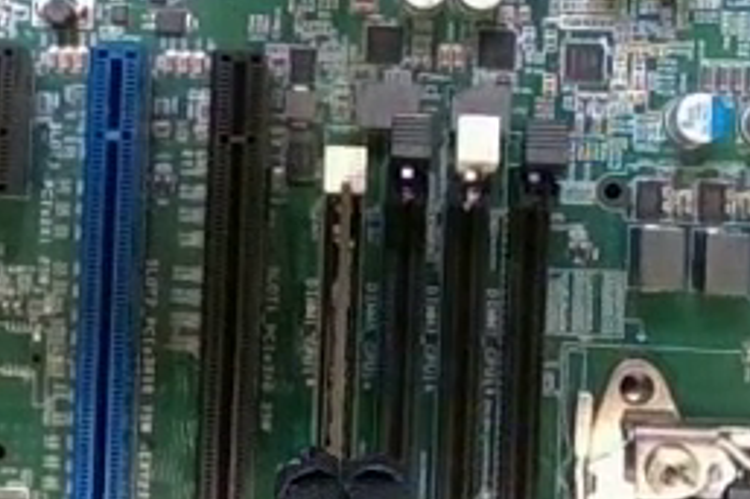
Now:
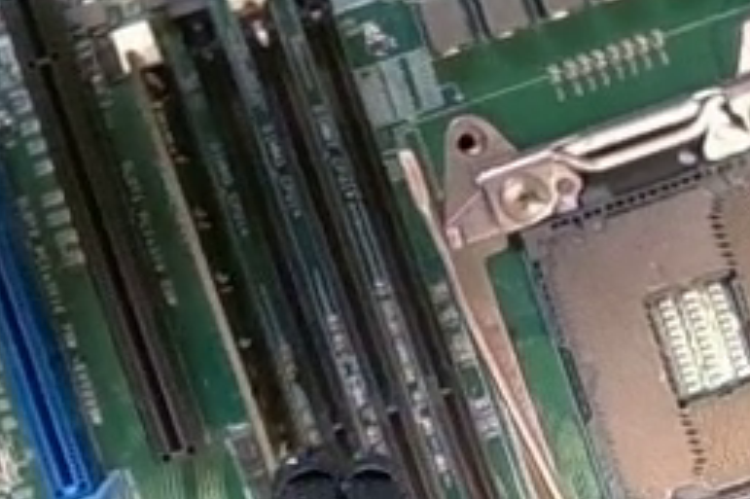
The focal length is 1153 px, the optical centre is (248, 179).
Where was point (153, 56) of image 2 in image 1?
[359, 185]
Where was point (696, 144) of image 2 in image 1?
out of view
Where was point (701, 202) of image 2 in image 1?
out of view
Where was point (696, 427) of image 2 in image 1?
out of view
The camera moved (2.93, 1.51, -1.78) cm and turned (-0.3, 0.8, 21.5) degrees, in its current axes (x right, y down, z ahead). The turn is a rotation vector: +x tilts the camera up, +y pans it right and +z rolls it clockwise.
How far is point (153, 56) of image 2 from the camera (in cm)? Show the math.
Same point in image 1: (359, 185)
Lens distortion: small
Corrected for the turn = (359, 185) rotated by (0.3, -0.8, -21.5) degrees = (337, 141)
Parallax in x = 337 - 153 = 184 px
Pixels from centre = 337 - 248 = 89 px
Depth = (focal length · move right - pixels from centre · move ahead) / parallax = (1153 · 2.93 - 89 · (-1.78)) / 184 = (3378.29 - (-158.42)) / 184 = 3536.71 / 184 = 19.2 cm
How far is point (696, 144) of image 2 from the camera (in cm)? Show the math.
Same point in image 1: out of view, so can't triangulate
Depth ≈ 20.5 cm
